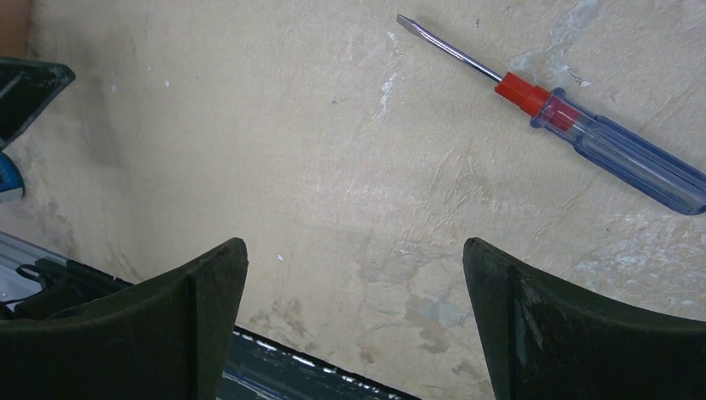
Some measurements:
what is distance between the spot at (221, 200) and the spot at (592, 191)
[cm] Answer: approx. 26.6 centimetres
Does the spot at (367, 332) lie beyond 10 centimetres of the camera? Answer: yes
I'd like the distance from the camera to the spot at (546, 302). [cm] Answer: approx. 8.4 centimetres
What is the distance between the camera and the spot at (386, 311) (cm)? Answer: approx. 27.2 centimetres
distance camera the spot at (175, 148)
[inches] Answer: approx. 12.5 inches
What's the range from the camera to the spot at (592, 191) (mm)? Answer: approx. 183 millimetres
